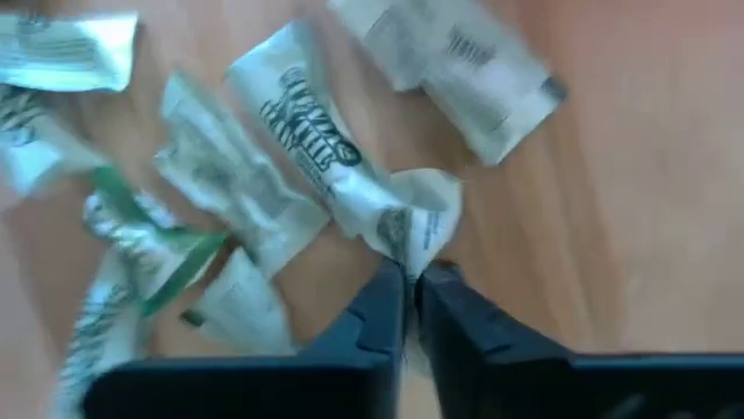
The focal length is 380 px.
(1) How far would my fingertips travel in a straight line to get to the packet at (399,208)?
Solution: 2.1 cm
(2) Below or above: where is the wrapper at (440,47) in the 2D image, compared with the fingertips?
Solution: above
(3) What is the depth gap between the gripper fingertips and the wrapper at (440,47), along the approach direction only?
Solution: 1.4 cm
